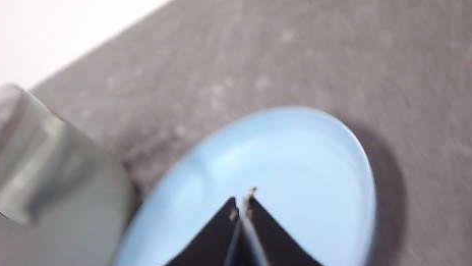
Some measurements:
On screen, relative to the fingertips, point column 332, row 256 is lower.
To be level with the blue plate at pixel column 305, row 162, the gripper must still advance 0.173 meters.
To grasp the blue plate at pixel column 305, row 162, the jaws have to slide right.
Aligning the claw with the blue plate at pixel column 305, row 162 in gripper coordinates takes 0.045 meters to the right and 0.071 meters down.
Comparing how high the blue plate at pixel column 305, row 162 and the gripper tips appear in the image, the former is higher.
